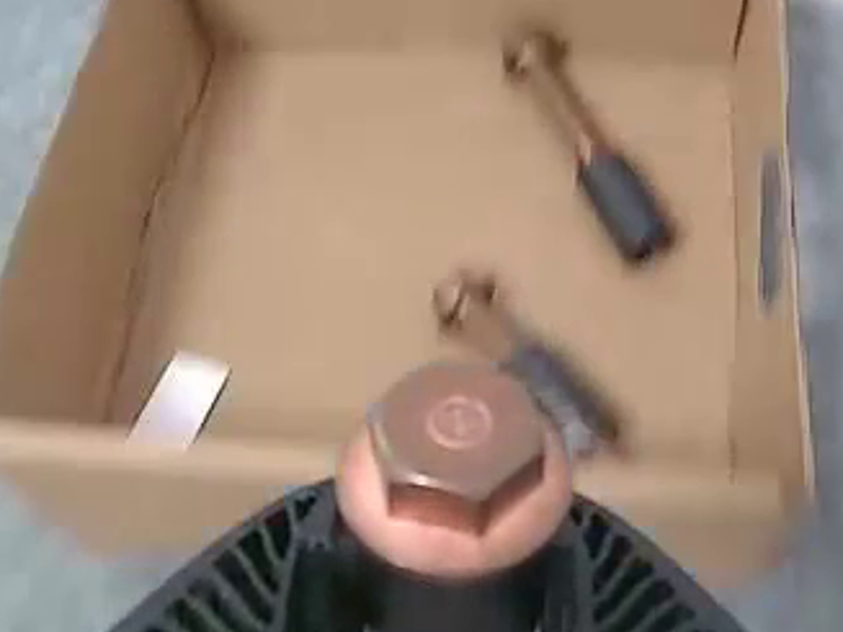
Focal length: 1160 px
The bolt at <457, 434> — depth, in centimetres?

11.1

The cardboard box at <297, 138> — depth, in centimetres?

38.7

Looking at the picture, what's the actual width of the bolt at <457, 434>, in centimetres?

1.6

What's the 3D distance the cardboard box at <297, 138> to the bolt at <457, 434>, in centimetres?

29.3

